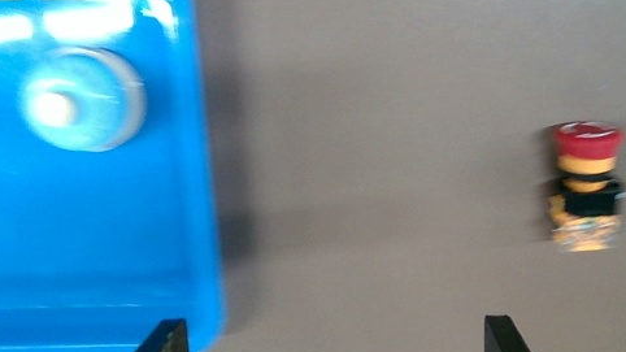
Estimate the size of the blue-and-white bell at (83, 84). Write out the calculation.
True size ≈ 6.0 cm
Opposite edges: (83, 48), (83, 151)
Size in pixels = 151 - 48 = 103 px
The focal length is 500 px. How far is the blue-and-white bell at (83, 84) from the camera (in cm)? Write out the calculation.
Distance = focal length · true size / size in pixels = 500 · 6.0 / 103 = 29.1 cm
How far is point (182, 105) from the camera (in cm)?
28.8
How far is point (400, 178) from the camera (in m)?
0.331
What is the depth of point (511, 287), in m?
0.351
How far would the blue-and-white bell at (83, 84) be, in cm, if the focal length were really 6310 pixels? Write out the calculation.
Distance = focal length · true size / size in pixels = 6310 · 6.0 / 103 = 367.6 cm
